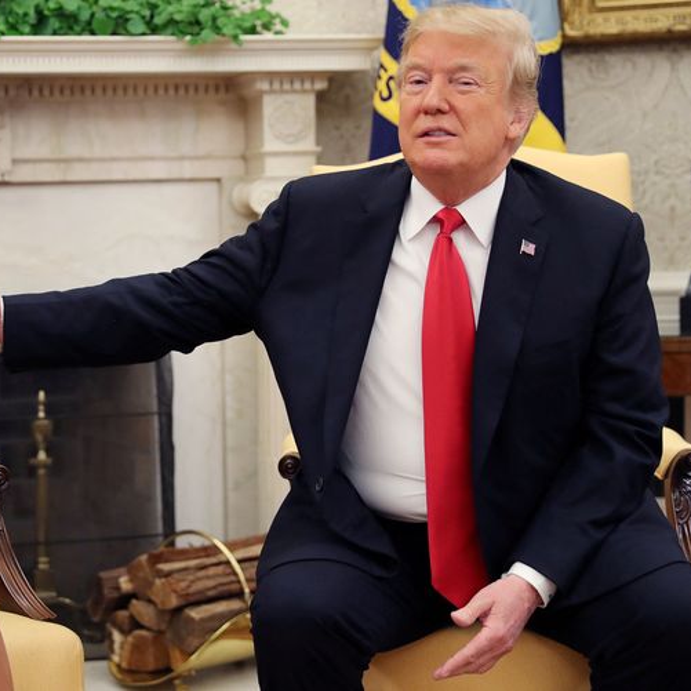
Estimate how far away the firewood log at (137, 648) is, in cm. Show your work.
Opposite edges: (112, 655), (169, 655)
Physical size ≈ 14.5 cm
Apparent size = 169 - 112 = 57 px
Focal length ≈ 1450 px
Distance from the camera = focal length * physical size / apparent size = 1450 * 14.5 / 57 = 368.9 cm
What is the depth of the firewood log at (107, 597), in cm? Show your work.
Opposite edges: (104, 570), (104, 622)
Physical size ≈ 13.8 cm
Apparent size = 622 - 570 = 52 px
Distance from the camera = focal length * physical size / apparent size = 1450 * 13.8 / 52 = 384.8 cm
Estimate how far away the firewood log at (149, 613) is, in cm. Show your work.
Opposite edges: (128, 604), (167, 624)
Physical size ≈ 11.3 cm
Apparent size = sqrt((167 - 128)^2 + (624 - 604)^2) = 44 px
Distance from the camera = focal length * physical size / apparent size = 1450 * 11.3 / 44 = 372.4 cm
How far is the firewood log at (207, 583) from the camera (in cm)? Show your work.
Opposite edges: (146, 597), (254, 572)
Physical size ≈ 27.7 cm
Apparent size = sqrt((254 - 146)^2 + (597 - 572)^2) = 111 px
Distance from the camera = focal length * physical size / apparent size = 1450 * 27.7 / 111 = 361.8 cm
